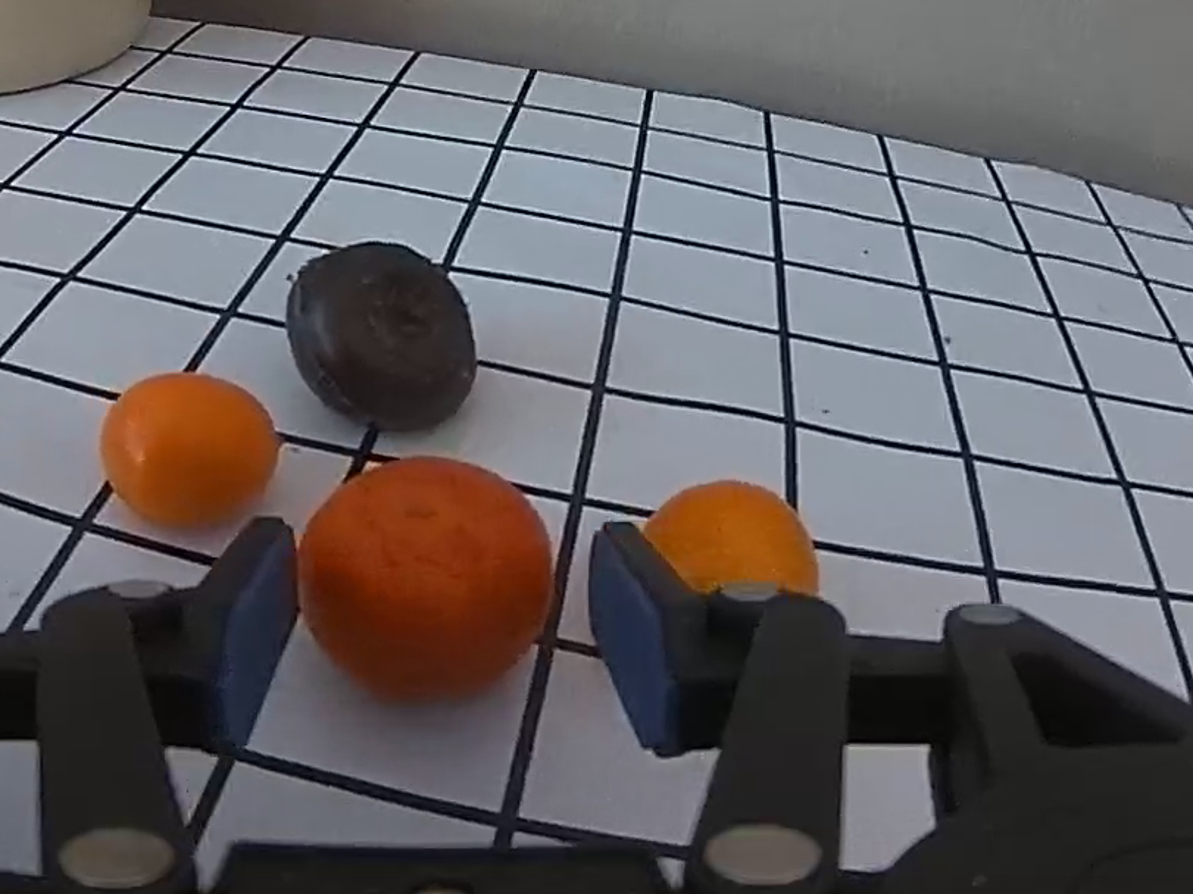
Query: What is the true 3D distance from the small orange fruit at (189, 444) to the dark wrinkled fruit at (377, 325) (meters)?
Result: Roughly 0.051 meters.
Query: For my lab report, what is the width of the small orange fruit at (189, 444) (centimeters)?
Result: Roughly 3.5 centimeters.
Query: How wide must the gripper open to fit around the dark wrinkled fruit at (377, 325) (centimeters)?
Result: Roughly 4.0 centimeters.
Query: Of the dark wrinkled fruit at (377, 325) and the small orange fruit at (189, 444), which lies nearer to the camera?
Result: The small orange fruit.
